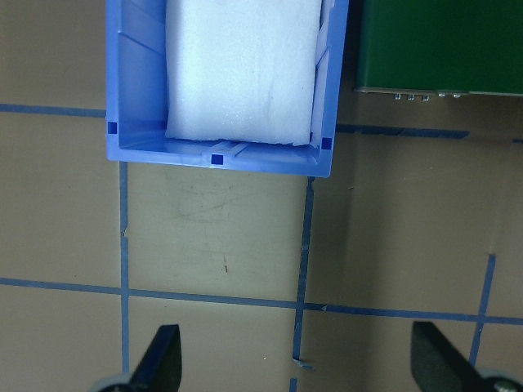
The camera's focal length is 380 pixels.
Prompt: How far is the blue bin at x=136, y=69 laterally from where the fingertips are? I need it in millimeters.
Response: 134 mm to the left

Prompt: Determine if the end effector, advanced 90 mm along its pointing direction, would still be short of the blue bin at x=136, y=69. (Y/N)
Response: Y

Prompt: Where does the blue bin at x=136, y=69 lie vertically with respect to the gripper's line of approach, according to the wrist camera? I need it in millimeters.
Response: 155 mm up

